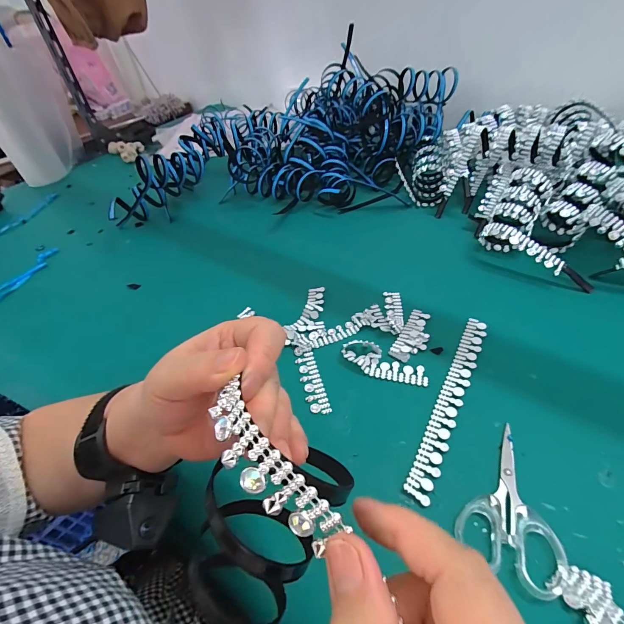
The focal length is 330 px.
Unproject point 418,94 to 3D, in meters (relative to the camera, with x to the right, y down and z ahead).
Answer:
(0.204, -0.417, 0.641)

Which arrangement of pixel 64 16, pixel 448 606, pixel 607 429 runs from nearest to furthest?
pixel 448 606, pixel 607 429, pixel 64 16

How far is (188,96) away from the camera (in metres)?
1.465

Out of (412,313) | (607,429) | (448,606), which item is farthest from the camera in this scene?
(412,313)

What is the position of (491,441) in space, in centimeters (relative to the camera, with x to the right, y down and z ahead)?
(15.6, 11.2, 29.0)

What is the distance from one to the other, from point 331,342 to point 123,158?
2.618 feet

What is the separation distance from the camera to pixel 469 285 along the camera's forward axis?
43.2 centimetres

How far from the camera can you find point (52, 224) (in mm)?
661

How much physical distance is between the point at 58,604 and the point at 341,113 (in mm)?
774

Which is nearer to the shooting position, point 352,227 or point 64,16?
point 352,227

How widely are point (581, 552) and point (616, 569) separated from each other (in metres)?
0.020

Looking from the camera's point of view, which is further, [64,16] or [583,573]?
[64,16]

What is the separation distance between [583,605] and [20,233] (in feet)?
2.986

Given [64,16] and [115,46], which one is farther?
[115,46]

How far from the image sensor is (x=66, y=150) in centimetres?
88.6

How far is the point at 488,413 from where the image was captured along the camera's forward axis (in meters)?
0.307

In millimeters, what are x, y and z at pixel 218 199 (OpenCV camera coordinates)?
(-186, -222, 661)

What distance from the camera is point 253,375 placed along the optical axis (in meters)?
0.150

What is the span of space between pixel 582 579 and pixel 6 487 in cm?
39.3

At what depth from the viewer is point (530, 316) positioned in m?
0.389

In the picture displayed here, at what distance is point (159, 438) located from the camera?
0.659 feet

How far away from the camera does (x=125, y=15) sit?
0.718m

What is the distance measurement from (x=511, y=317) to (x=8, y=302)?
695 mm
